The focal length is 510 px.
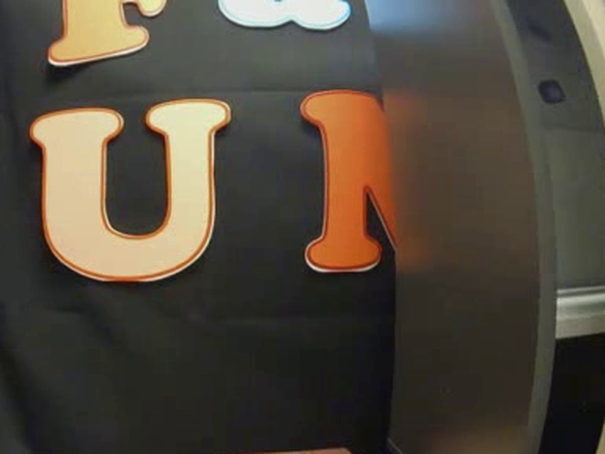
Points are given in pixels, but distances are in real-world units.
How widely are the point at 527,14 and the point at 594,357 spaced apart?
1.845 feet

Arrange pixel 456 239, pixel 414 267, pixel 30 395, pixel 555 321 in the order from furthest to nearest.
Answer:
pixel 30 395
pixel 414 267
pixel 456 239
pixel 555 321

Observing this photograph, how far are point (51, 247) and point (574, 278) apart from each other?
770 mm

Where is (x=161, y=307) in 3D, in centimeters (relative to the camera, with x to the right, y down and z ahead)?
(-20.7, 13.6, 71.4)

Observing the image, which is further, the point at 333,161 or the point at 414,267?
the point at 333,161

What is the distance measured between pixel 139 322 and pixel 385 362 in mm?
380

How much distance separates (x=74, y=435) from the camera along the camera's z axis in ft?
2.302

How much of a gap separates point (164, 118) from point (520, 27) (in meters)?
0.579

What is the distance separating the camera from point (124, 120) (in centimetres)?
73.0

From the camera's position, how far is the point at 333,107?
0.739 meters

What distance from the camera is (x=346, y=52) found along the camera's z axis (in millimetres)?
781

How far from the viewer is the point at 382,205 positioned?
2.397ft

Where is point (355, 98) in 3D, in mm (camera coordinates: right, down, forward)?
(88, -220, 742)

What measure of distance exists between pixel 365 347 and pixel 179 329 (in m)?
0.280

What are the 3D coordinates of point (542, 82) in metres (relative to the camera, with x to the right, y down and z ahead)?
(0.364, -0.232, 0.649)

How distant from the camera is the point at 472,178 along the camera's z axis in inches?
16.74

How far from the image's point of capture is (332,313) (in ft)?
2.384

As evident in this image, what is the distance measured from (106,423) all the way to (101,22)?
77.2 centimetres

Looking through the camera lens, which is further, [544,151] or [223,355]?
[223,355]

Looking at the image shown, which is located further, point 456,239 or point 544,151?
point 456,239

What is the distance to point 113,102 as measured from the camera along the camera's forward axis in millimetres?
733

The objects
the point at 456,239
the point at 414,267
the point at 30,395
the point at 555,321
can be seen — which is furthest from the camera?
the point at 30,395

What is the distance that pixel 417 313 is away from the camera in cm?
55.8
